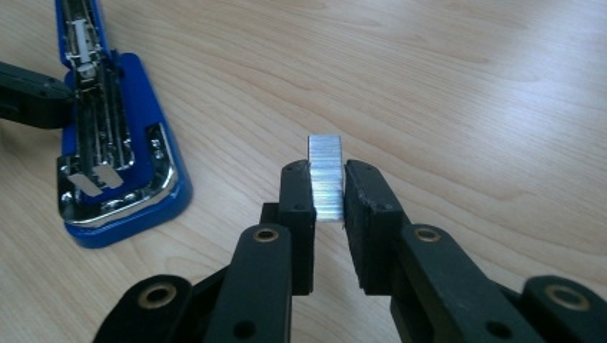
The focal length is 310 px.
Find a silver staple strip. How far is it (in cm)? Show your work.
Pixel: (322, 145)
Edges: (323, 134), (328, 220)
Span in pixels = sqrt((328 - 323)^2 + (220 - 134)^2) = 86 px
Actual span: about 2.7 cm
Depth = focal length * actual span / span in pixels = 310 * 2.7 / 86 = 9.7 cm
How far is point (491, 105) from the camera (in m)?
0.191
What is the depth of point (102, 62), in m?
0.177
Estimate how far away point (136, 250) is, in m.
0.143
